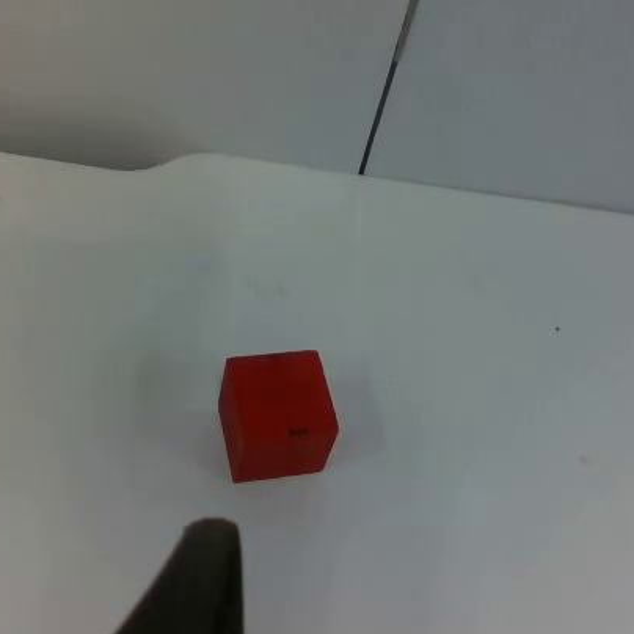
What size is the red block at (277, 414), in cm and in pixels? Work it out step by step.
Real size ≈ 6.6 cm
Endpoints: (270, 353), (285, 476)
Size in the image = √((285 − 270)² + (476 − 353)²) = 124 px
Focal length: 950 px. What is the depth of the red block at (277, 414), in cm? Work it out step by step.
Depth = focal length × real size ÷ size in the image = 950 × 6.6 ÷ 124 = 50.6 cm
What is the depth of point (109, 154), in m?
0.66
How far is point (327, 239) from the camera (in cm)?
62.3
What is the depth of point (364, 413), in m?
0.55
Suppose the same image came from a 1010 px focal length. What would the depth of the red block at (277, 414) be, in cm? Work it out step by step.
Depth = focal length × real size ÷ size in the image = 1010 × 6.6 ÷ 124 = 53.8 cm
